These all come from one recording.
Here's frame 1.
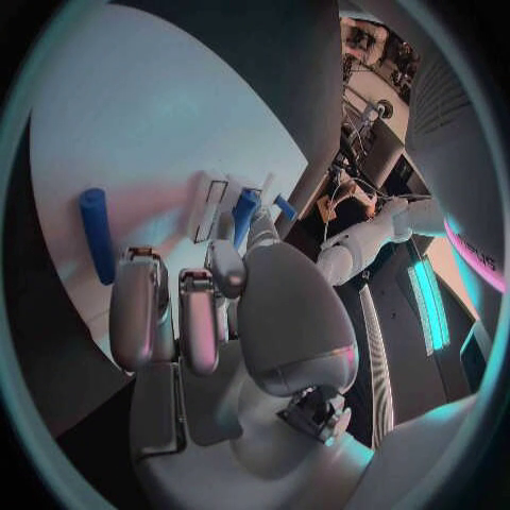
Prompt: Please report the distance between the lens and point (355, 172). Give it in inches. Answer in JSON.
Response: {"value_in": 22.4}

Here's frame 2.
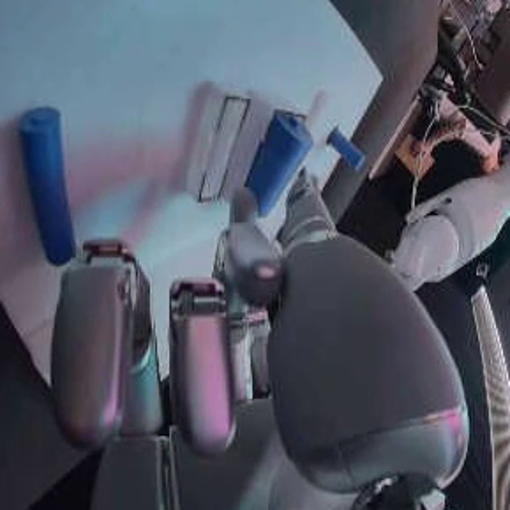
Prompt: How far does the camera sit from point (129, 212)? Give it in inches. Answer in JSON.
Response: {"value_in": 4.7}

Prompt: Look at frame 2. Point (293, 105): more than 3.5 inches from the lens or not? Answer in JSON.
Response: {"value": true}

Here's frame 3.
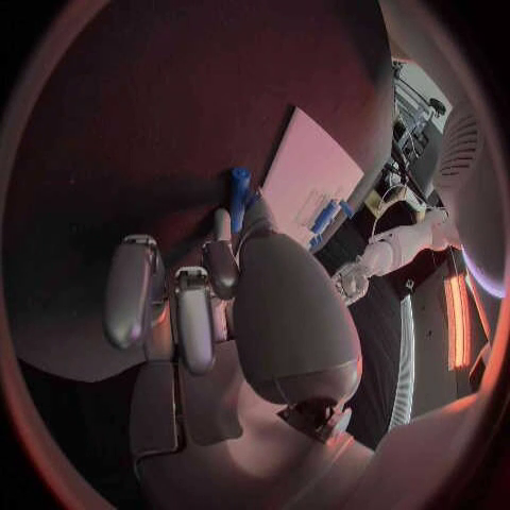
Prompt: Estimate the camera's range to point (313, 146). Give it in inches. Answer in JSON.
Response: {"value_in": 5.1}

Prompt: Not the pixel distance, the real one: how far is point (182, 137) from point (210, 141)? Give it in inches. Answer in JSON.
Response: {"value_in": 0.7}

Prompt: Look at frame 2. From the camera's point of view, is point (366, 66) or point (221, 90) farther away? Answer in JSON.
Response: {"value": "point (366, 66)"}

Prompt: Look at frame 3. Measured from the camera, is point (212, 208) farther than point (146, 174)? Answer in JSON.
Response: {"value": true}

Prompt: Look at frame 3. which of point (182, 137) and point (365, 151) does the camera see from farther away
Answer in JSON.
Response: {"value": "point (365, 151)"}

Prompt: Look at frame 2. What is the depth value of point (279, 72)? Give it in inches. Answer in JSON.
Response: {"value_in": 5.3}

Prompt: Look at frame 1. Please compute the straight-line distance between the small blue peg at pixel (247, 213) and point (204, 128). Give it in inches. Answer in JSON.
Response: {"value_in": 2.9}

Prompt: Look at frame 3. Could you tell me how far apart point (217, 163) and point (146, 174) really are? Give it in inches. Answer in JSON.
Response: {"value_in": 1.9}

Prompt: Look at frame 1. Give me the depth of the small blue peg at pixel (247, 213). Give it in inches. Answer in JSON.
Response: {"value_in": 5.4}

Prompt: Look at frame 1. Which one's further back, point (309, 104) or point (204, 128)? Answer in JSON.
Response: {"value": "point (309, 104)"}

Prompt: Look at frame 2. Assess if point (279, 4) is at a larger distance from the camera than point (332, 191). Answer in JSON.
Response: {"value": false}

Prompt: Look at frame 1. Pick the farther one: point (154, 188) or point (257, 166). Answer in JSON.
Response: {"value": "point (257, 166)"}

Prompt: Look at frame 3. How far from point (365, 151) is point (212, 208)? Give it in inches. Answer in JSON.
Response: {"value_in": 13.4}

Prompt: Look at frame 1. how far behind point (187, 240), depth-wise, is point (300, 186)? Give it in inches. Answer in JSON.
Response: {"value_in": 8.5}

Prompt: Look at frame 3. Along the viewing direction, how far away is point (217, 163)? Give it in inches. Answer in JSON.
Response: {"value_in": 3.6}

